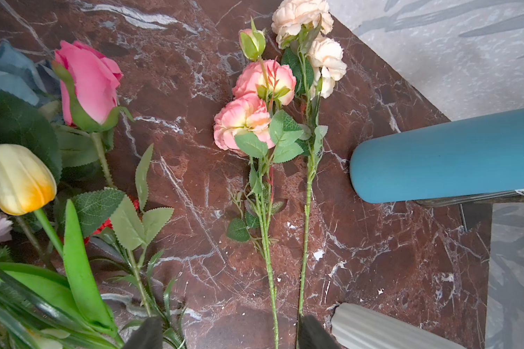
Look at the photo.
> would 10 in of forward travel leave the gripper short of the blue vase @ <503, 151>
Nope.
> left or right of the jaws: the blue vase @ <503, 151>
Right.
